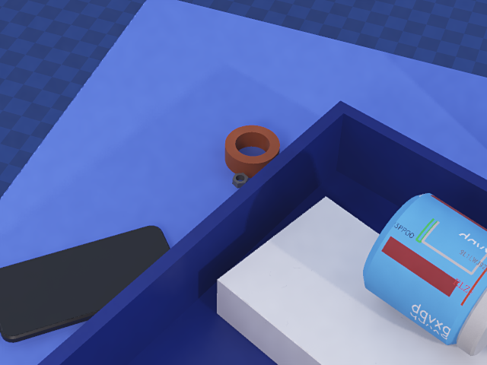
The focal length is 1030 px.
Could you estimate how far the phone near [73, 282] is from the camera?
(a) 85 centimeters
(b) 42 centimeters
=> a
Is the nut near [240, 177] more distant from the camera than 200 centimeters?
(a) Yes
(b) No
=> b
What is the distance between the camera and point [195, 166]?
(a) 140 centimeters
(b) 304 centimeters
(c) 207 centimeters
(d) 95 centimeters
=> d
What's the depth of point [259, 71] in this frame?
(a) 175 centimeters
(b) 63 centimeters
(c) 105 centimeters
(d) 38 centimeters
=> c
